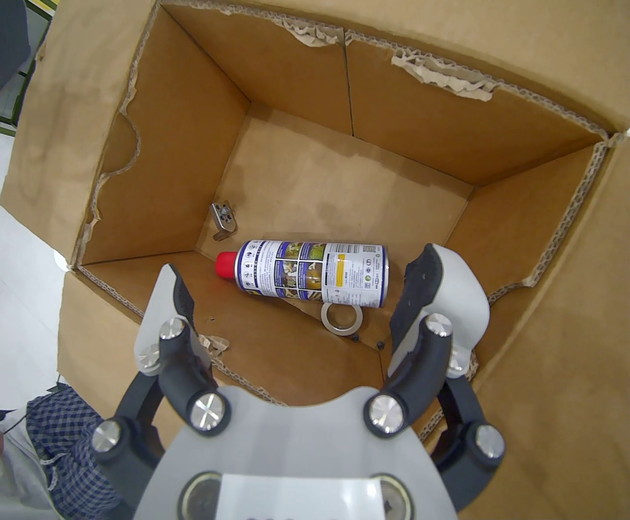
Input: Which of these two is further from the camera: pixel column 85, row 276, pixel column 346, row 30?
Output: Pixel column 85, row 276
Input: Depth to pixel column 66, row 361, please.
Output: 20.7 cm
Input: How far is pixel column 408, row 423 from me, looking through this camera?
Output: 5.7 cm
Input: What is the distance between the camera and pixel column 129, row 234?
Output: 22.6 cm
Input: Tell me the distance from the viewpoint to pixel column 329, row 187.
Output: 28.4 cm
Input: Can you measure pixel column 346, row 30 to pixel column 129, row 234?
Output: 24.5 cm
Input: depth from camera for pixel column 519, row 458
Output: 9.5 cm
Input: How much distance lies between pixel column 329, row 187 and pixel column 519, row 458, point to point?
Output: 26.5 cm
